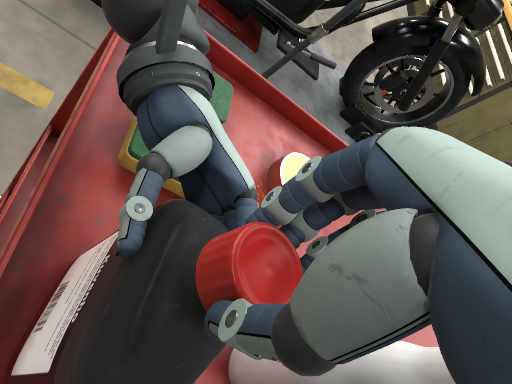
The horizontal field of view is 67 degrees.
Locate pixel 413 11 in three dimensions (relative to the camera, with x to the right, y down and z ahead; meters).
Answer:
(1.835, -2.103, 4.511)

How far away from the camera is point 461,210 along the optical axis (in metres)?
0.071

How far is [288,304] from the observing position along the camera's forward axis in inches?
3.91

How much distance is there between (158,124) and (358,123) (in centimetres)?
194.3

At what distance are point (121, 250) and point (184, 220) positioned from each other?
3.3cm

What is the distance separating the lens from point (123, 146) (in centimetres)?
38.0

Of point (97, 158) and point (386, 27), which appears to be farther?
point (386, 27)

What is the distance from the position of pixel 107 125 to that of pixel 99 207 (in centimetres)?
8.8

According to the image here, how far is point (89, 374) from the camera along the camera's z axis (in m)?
0.159

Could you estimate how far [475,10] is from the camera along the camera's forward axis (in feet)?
5.217

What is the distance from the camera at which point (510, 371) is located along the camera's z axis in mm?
55

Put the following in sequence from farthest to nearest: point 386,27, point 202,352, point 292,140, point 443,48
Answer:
point 386,27
point 443,48
point 292,140
point 202,352

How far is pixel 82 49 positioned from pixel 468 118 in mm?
3044

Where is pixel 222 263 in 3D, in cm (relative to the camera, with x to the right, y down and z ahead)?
(-1.2, 2.6, 14.0)

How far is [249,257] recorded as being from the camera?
14.3cm

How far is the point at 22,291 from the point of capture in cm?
29.0

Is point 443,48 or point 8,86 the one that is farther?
point 443,48

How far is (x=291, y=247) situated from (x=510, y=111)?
350.1 centimetres

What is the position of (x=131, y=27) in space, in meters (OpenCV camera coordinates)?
(-0.087, -0.114, 0.269)

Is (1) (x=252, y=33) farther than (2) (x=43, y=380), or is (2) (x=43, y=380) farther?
(1) (x=252, y=33)

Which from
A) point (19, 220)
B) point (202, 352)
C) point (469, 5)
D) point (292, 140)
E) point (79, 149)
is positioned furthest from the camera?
point (469, 5)

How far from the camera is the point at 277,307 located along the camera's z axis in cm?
10.6
